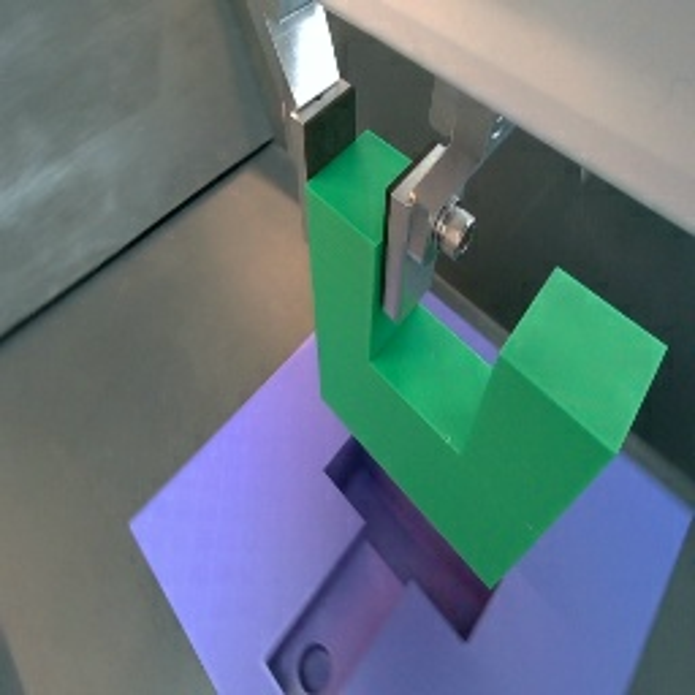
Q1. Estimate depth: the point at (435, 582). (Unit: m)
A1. Roughly 0.266 metres

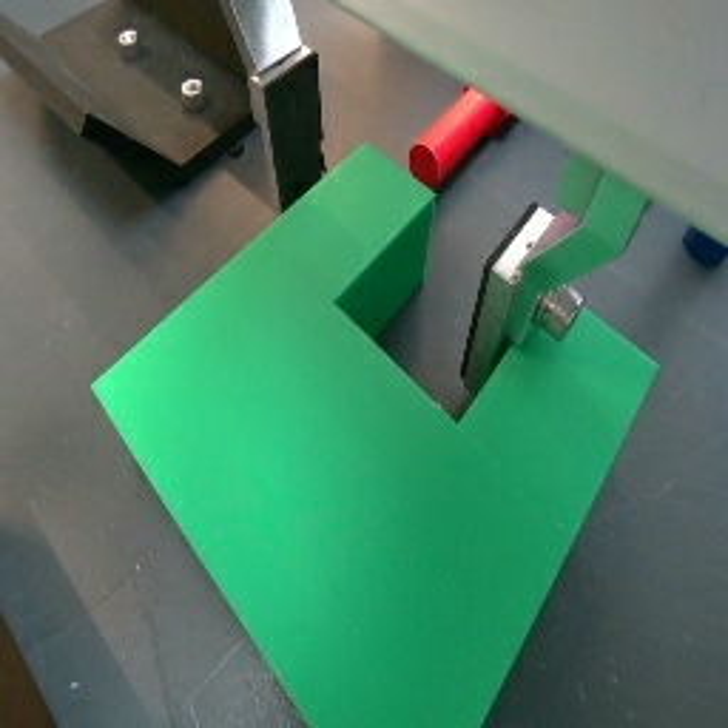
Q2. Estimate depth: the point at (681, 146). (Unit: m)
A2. Roughly 0.050 metres

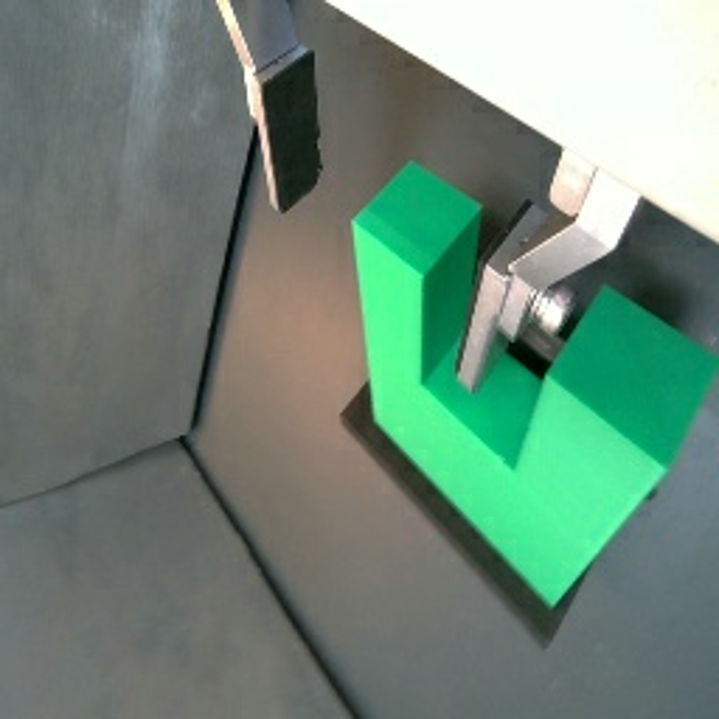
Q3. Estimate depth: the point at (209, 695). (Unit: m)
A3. Roughly 0.302 metres

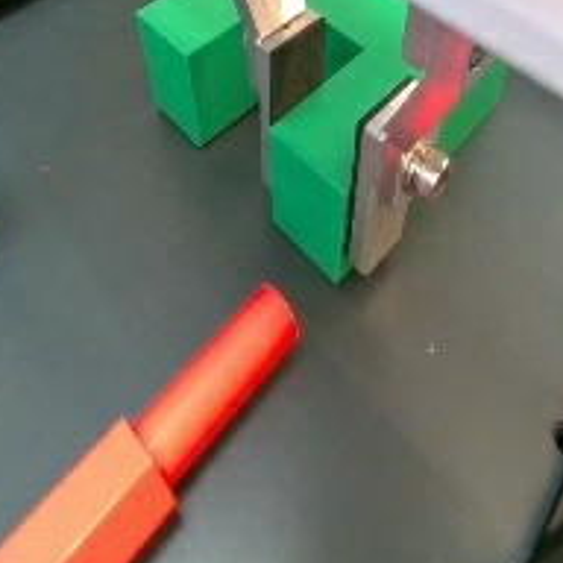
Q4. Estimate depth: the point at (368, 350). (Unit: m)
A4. Roughly 0.135 metres

